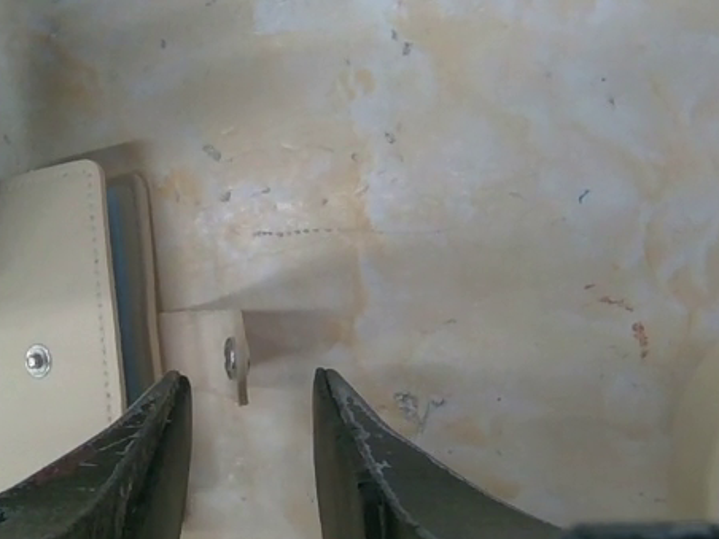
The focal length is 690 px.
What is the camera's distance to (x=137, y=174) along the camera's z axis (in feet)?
0.633

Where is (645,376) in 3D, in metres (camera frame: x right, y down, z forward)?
(0.064, 0.024, 0.165)

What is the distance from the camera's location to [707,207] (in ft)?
0.530

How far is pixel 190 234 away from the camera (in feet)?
0.625

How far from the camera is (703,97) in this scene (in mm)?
161

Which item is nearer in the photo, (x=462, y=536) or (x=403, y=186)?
(x=462, y=536)

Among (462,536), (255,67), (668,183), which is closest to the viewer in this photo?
(462,536)

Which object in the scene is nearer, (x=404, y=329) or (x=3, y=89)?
(x=404, y=329)

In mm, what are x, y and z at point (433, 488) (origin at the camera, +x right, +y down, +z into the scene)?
(9, 27, 86)

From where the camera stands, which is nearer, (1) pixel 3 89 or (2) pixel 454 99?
(2) pixel 454 99

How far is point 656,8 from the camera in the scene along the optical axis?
163 mm

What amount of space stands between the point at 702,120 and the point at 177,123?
12.9cm

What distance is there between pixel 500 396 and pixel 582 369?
20mm

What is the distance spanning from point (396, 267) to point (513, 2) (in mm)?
68

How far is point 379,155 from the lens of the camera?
0.583ft

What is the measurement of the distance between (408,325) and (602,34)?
8.1 centimetres

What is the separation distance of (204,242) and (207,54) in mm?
52

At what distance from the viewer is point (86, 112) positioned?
0.197 m

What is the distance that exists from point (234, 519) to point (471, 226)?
10.4cm

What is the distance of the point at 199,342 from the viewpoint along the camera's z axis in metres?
0.191

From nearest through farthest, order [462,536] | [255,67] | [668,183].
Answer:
[462,536], [668,183], [255,67]

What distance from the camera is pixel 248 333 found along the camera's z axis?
187 millimetres

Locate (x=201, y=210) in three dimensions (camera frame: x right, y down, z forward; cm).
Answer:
(-4.5, -1.6, 18.9)
